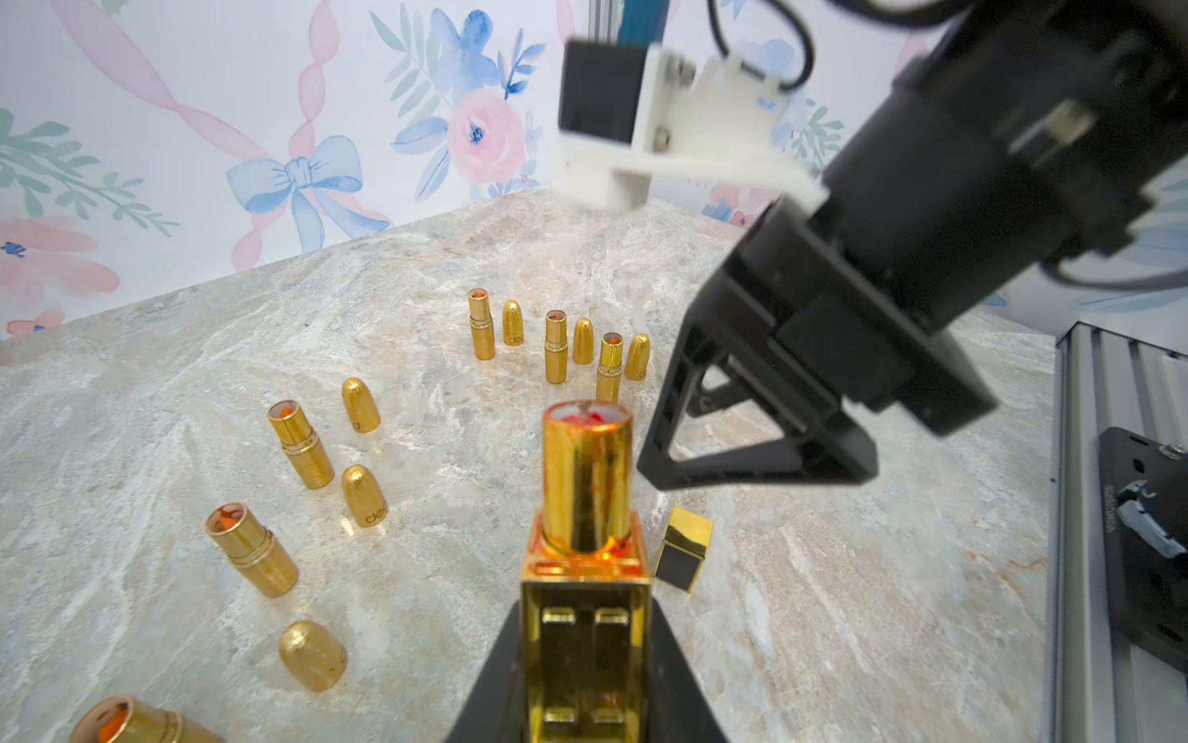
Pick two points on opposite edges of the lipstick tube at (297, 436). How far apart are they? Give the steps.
Physical size ≈ 6.0 cm
Edge pixels: (280, 401), (322, 486)
Size in pixels = √((322 - 280)² + (486 - 401)²) = 95 px
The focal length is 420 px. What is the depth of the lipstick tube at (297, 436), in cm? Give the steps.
Depth = focal length · physical size / size in pixels = 420 · 6.0 / 95 = 26.5 cm
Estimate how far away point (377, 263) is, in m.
0.502
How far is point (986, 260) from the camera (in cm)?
10.3
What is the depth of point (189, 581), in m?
0.230
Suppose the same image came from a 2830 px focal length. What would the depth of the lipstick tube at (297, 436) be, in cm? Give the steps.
Depth = focal length · physical size / size in pixels = 2830 · 6.0 / 95 = 178.7 cm
